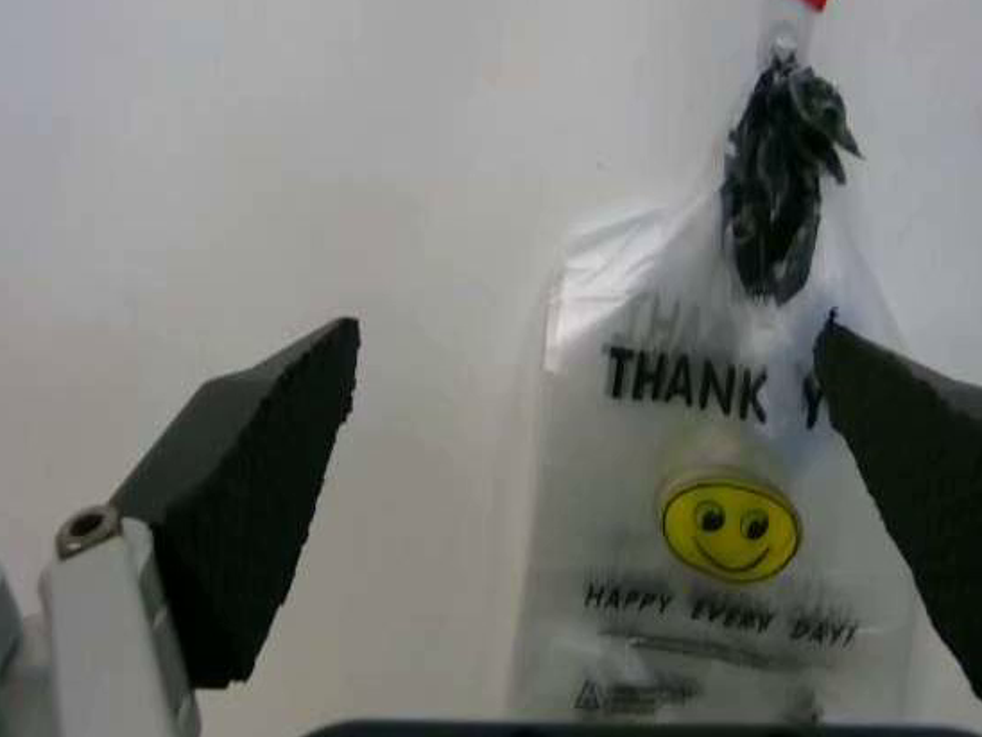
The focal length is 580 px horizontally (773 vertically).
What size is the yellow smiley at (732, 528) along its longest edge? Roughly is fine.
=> Approx. 107mm
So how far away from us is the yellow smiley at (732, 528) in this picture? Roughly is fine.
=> Approx. 448mm
